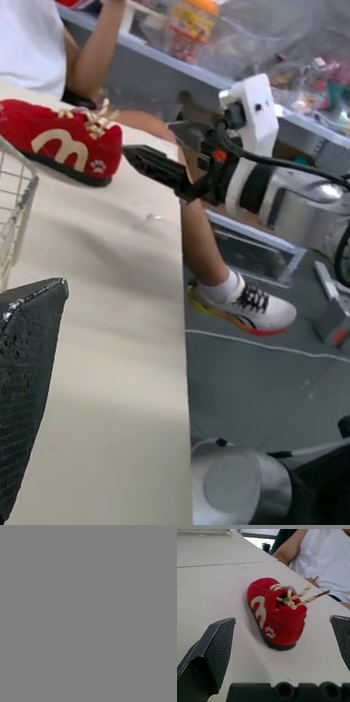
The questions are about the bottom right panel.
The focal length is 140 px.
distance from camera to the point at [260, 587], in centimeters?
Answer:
It's 24.2 cm away.
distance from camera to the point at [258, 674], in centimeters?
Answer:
It's 17.4 cm away.
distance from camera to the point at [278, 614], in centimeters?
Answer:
It's 17.7 cm away.
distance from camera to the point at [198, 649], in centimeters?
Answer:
It's 6.1 cm away.
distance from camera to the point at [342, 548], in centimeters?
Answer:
It's 72.2 cm away.
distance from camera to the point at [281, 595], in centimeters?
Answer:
It's 20.2 cm away.
